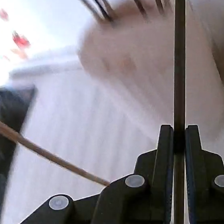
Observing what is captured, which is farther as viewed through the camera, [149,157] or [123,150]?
[123,150]

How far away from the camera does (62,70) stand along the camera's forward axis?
694 mm

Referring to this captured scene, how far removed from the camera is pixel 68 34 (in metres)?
0.565

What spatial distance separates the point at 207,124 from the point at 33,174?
17.47 inches

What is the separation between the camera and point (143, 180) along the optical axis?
82 millimetres

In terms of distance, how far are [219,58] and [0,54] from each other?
68.8 centimetres

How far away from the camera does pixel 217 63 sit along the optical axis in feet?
1.320

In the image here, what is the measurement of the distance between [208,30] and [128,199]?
0.349 m

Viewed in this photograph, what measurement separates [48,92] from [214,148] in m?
0.479

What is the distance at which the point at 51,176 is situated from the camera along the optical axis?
0.564m

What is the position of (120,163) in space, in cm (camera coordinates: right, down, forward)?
(1.4, 10.0, 47.8)

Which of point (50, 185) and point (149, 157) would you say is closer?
point (149, 157)

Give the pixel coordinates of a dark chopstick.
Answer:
(179, 22)

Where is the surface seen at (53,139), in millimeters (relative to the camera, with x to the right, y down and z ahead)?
(-148, 70, 608)

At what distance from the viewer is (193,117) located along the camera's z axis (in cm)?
33.7

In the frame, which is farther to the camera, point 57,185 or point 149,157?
point 57,185

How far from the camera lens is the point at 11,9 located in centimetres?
53.4

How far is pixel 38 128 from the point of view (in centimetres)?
65.4
